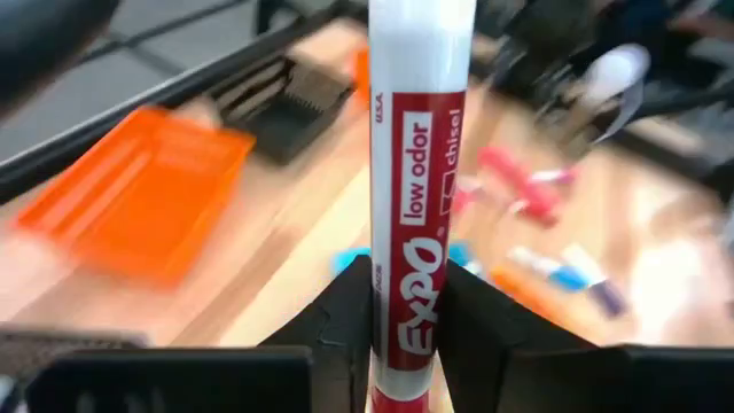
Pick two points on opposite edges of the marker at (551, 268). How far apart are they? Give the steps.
Actual size ≈ 8.8 cm
Opposite edges: (513, 248), (585, 287)
Apparent size = √((585 − 513)² + (287 − 248)²) = 82 px
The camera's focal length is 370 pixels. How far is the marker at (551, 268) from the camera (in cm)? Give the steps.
Distance from the camera = focal length × actual size ÷ apparent size = 370 × 8.8 ÷ 82 = 39.7 cm
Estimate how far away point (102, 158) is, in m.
0.31
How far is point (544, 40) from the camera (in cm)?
57.7
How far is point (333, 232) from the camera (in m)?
0.38
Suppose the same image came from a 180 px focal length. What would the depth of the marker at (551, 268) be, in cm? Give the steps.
Distance from the camera = focal length × actual size ÷ apparent size = 180 × 8.8 ÷ 82 = 19.3 cm
